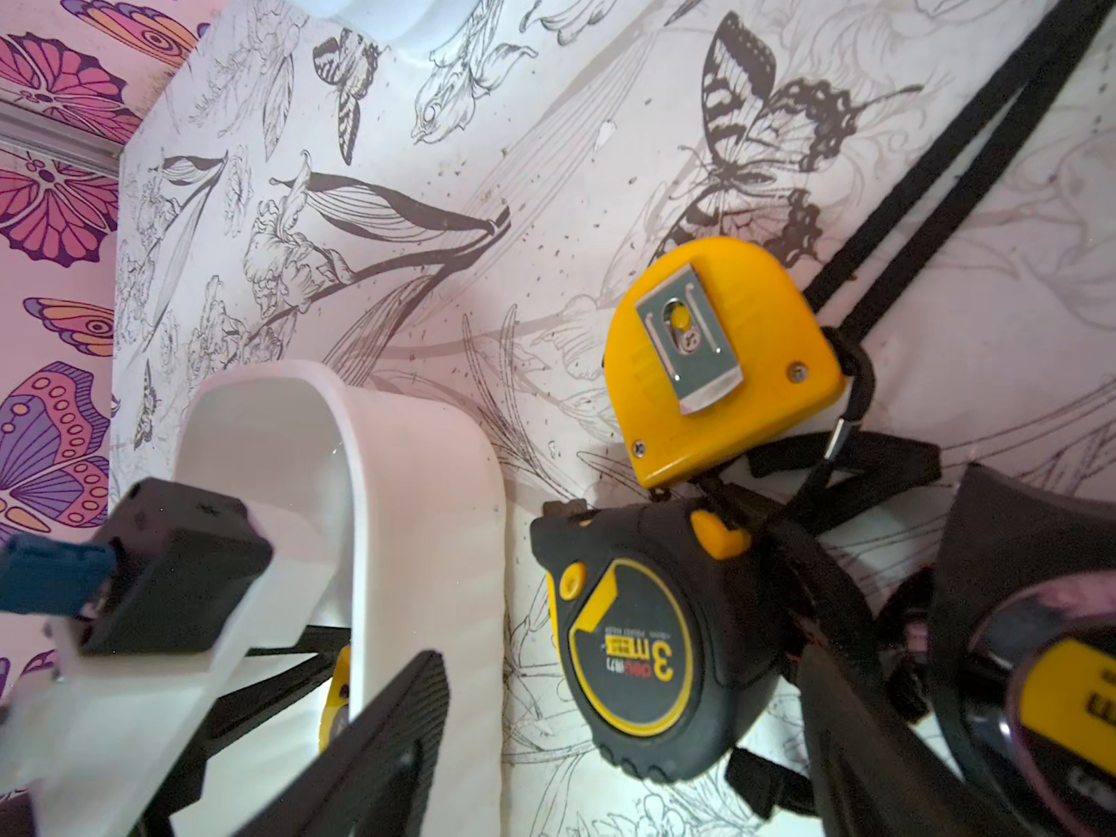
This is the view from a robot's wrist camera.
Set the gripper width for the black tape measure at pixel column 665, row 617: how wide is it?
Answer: About 5.9 cm
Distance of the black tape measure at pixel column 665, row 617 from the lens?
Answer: About 11.2 cm
